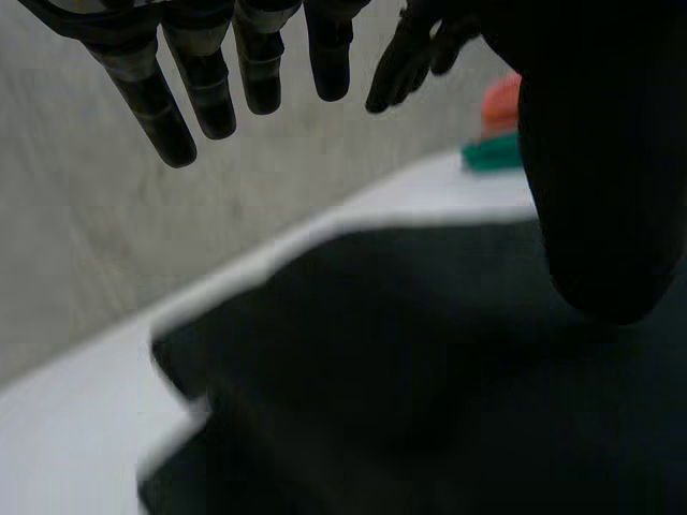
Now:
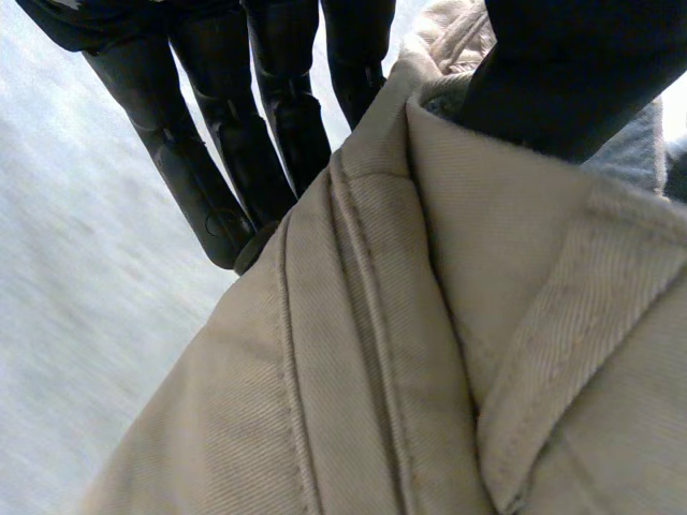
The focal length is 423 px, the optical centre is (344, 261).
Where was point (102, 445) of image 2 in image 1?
[56, 196]
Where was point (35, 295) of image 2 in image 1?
out of view
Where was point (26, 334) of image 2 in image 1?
out of view
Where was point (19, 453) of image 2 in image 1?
out of view
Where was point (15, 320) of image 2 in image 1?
out of view
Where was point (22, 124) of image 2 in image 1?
out of view
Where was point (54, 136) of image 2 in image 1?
out of view
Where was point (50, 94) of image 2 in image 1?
out of view
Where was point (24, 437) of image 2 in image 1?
out of view
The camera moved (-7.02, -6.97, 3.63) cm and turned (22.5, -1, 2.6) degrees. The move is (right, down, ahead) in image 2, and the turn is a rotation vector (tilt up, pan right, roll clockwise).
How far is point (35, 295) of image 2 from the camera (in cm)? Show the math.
In image 1: out of view, so can't triangulate
Depth by eye ≈ 47.6 cm
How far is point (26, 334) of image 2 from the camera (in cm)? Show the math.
In image 1: out of view, so can't triangulate
Depth by eye ≈ 46.2 cm
